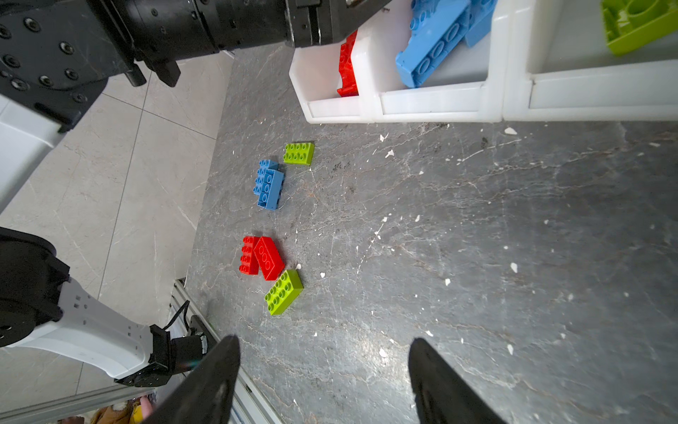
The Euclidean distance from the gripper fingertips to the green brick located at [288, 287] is 9.7 in.
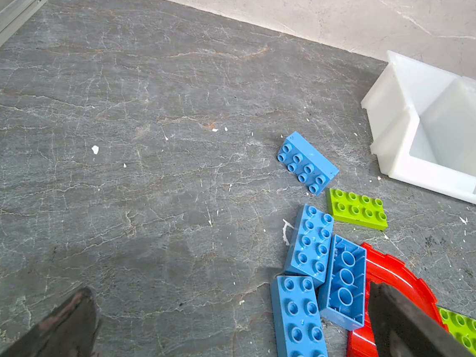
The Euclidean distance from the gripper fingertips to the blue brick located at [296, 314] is 5.8 in.
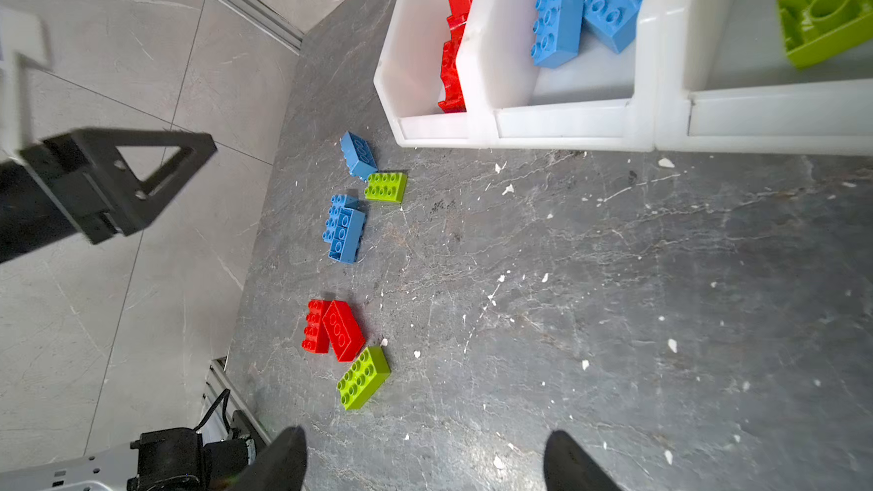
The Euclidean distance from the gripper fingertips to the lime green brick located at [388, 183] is 13.1 in.
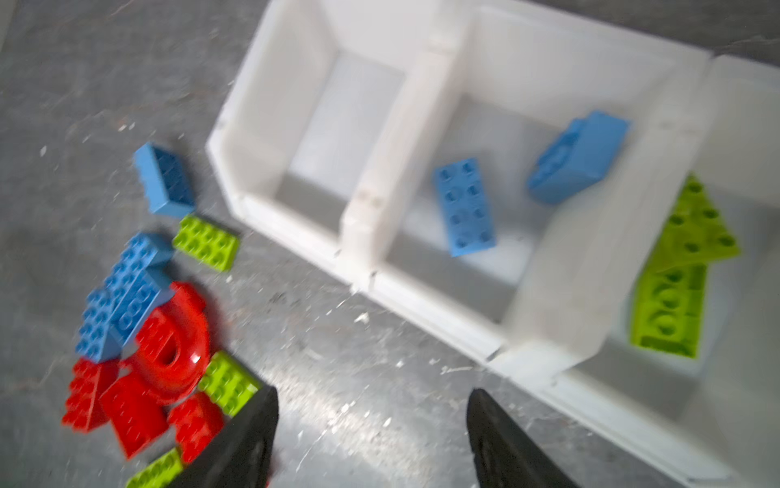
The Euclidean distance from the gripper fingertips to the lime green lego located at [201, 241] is 9.7 in.
